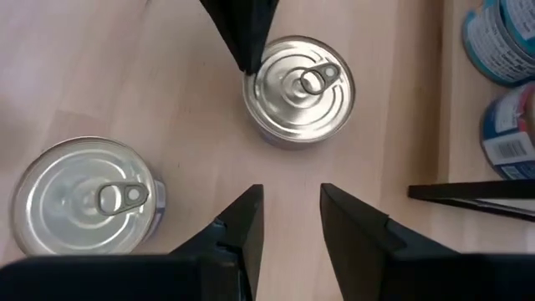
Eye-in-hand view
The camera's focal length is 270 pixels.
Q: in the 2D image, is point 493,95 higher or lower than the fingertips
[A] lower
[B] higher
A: [B] higher
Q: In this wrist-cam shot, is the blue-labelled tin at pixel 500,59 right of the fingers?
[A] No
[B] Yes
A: [B] Yes
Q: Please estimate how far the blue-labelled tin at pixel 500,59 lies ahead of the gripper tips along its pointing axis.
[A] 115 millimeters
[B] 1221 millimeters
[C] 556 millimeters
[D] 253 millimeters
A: [A] 115 millimeters
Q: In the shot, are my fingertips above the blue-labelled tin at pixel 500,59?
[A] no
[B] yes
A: [A] no
